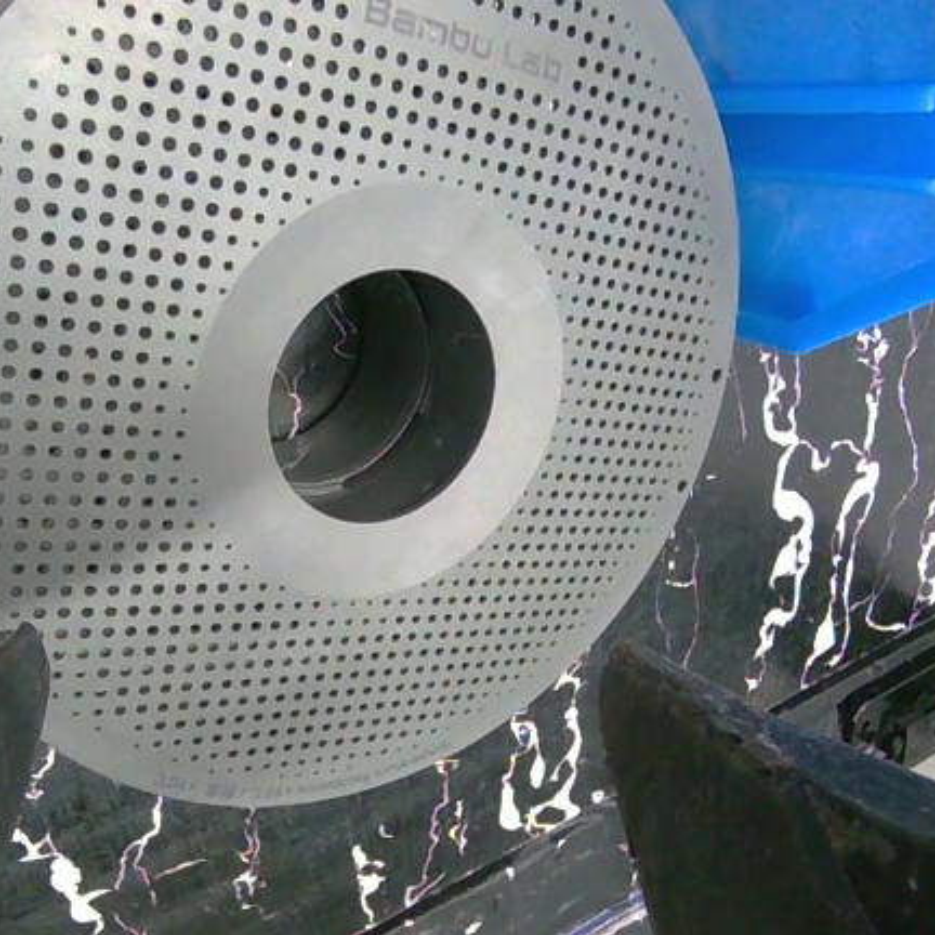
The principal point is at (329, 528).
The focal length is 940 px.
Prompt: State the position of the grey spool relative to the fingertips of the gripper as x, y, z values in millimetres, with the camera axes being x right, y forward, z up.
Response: (11, 29, 79)

